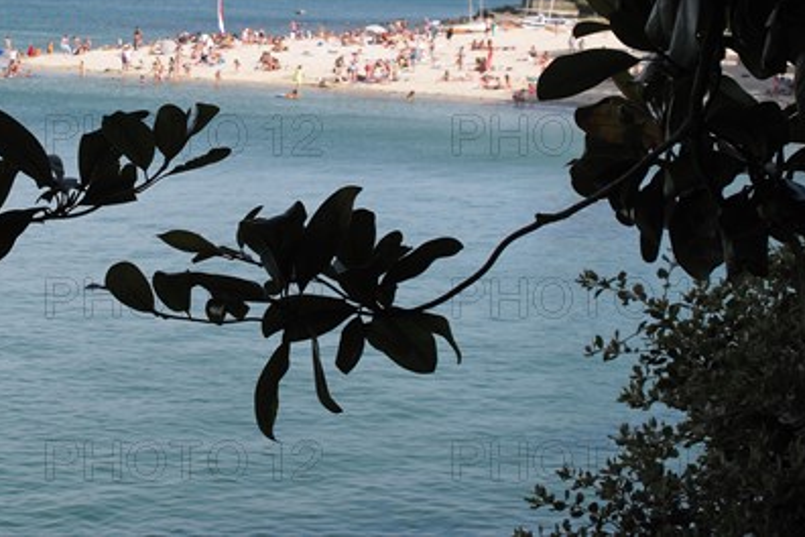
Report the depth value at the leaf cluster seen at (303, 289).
About 3.17m.

